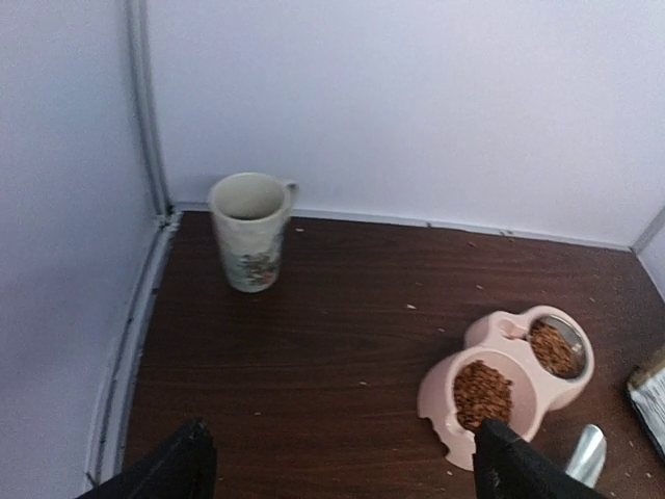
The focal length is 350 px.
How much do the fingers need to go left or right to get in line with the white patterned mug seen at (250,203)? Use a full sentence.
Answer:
The TCP must translate sideways to align with the white patterned mug, by 11.8 cm left.
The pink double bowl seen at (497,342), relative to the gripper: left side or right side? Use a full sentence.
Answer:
In the photo, the pink double bowl is found to the right of the gripper.
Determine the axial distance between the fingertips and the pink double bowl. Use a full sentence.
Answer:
Measured along the approach axis, the fingertips are short of the pink double bowl by 27.2 cm.
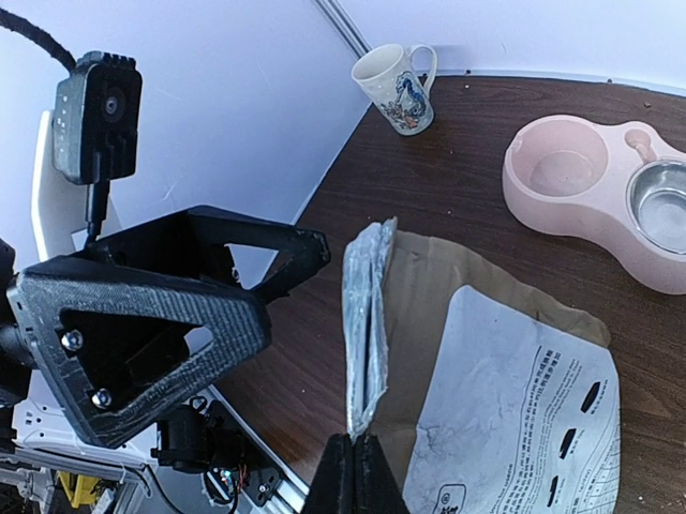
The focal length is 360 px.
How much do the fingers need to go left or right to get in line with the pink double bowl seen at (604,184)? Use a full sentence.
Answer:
The TCP must translate sideways to align with the pink double bowl, by 27.4 cm right.
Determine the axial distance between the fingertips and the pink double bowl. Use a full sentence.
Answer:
Measured along the approach axis, the fingertips are short of the pink double bowl by 26.4 cm.
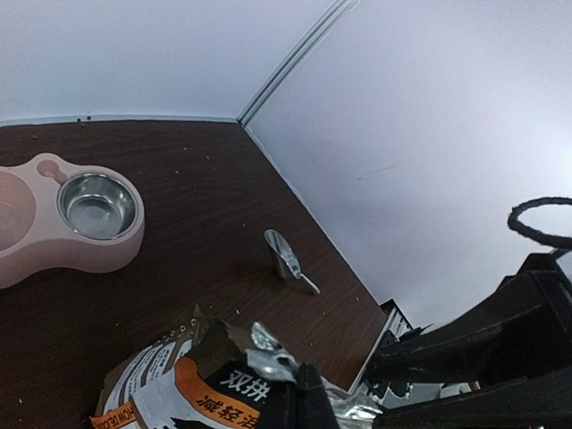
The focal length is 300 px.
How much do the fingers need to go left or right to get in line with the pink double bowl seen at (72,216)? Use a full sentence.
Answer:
The TCP must translate sideways to align with the pink double bowl, by 30.4 cm left.
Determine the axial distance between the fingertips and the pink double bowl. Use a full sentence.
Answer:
Measured along the approach axis, the fingertips are short of the pink double bowl by 24.2 cm.
